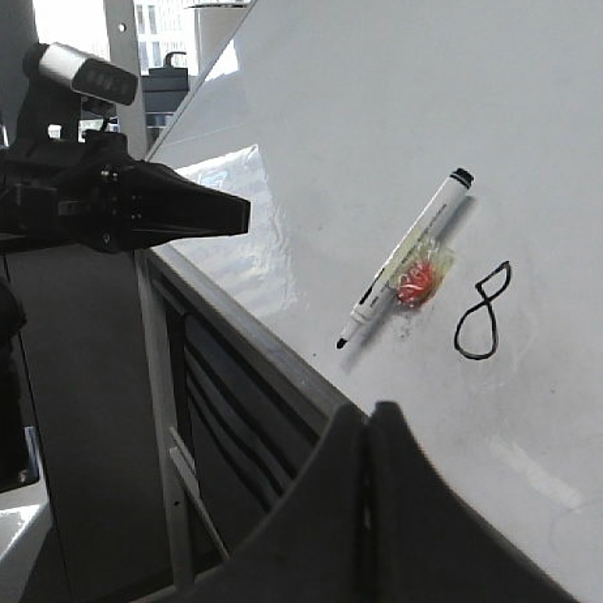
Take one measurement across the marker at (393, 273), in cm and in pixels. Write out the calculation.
Real size ≈ 14.5 cm
Edges: (339, 347), (467, 172)
Size in the image = √((467 − 339)² + (347 − 172)²) = 217 px
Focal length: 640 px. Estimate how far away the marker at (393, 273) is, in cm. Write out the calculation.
Depth = focal length × real size ÷ size in the image = 640 × 14.5 ÷ 217 = 42.8 cm
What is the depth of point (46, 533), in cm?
48.3
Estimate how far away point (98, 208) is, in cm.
37.0
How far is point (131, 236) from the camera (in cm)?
38.3
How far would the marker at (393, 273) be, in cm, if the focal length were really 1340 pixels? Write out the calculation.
Depth = focal length × real size ÷ size in the image = 1340 × 14.5 ÷ 217 = 89.5 cm
